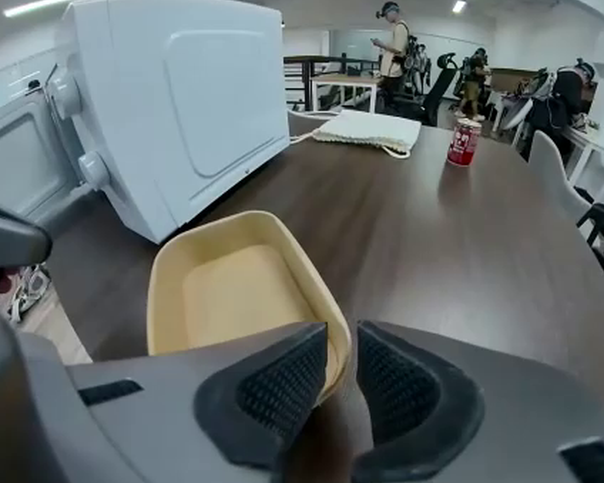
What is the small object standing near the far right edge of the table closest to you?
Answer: A red drink can
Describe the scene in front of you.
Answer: You are looking across a dark brown tabletop with a white appliance on the left, an empty beige tray close to your gripper, and a folded white cloth and a red can farther back. Behind it is a bright room with white tables and chairs, where several people are standing or working, some wearing gear on their heads.
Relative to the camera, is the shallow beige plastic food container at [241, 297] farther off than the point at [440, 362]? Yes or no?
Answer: yes
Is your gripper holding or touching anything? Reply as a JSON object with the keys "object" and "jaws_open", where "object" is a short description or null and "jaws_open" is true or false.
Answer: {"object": "edge of a beige plastic tray", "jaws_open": true}
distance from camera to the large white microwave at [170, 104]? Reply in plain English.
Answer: The large white microwave at [170, 104] appears at a camera distance of 17.8 centimetres.
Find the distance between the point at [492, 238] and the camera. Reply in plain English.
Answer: The point at [492, 238] lies at roughly 19.8 centimetres from the camera.
